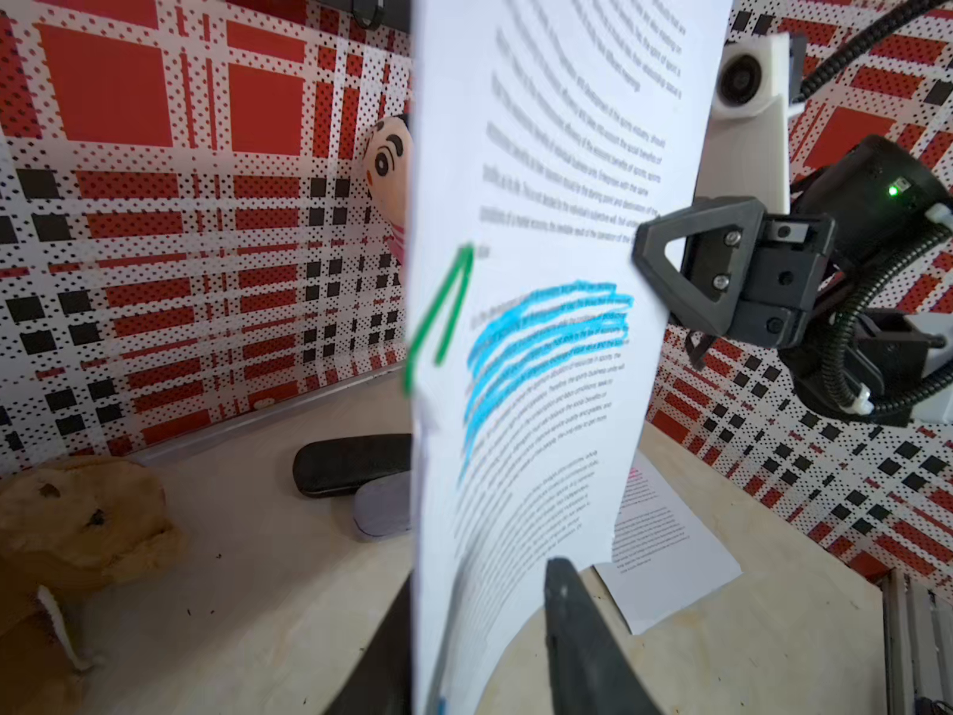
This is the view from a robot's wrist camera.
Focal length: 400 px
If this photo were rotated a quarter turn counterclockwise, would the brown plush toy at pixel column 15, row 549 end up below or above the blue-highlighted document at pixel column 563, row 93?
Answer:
below
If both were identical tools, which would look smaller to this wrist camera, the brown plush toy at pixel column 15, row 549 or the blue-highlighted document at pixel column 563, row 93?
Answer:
the brown plush toy
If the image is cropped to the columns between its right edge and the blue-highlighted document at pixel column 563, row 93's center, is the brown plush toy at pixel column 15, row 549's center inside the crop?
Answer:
no
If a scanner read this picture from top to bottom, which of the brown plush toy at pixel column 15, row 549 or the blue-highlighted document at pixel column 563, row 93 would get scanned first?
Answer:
the blue-highlighted document
